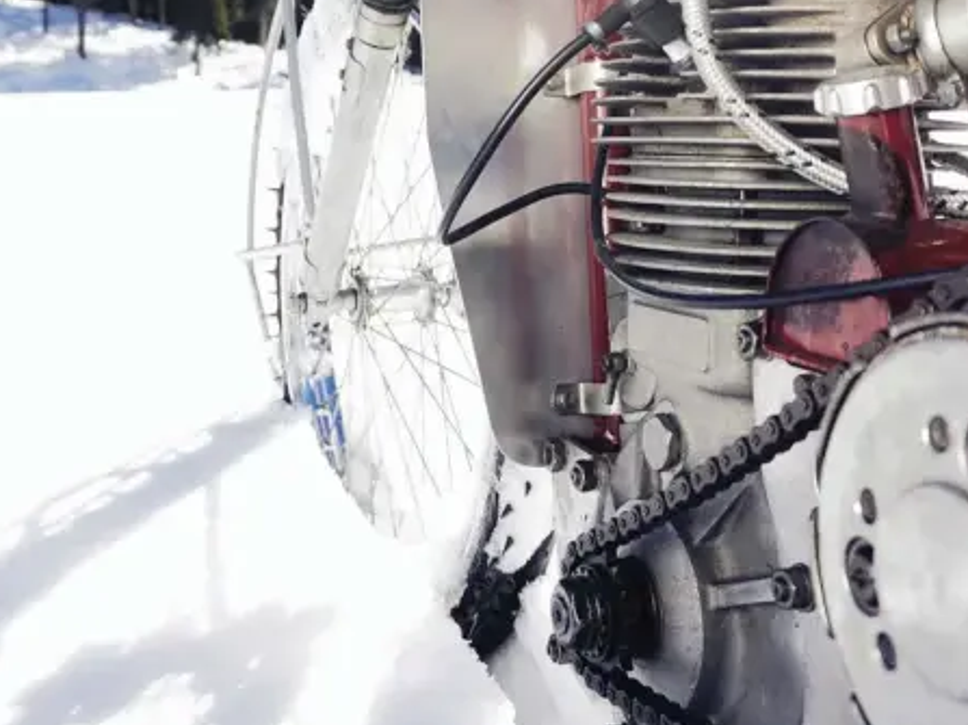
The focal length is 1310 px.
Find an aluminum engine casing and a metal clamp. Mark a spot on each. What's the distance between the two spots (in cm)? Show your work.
Aluminum engine casing: at (707, 362), depth ≈ 72.3 cm
Metal clamp: at (869, 91), depth ≈ 62.4 cm
Difference in the image plane ≈ 15.3 cm
Depth difference = 72.3 − 62.4 = 9.9 cm
Total distance = √(difference in the image plane² + depth difference²) = √(15.3² + 9.9²) = 18.2 cm
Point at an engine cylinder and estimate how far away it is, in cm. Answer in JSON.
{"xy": [776, 59], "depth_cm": 69.2}
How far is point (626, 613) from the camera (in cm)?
70.7
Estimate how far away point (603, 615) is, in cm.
70.2
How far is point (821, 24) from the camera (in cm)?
67.0
